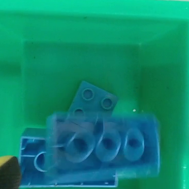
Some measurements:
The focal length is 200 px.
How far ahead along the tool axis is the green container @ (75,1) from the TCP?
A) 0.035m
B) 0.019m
A
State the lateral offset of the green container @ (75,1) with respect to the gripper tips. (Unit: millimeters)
Left: 14mm.
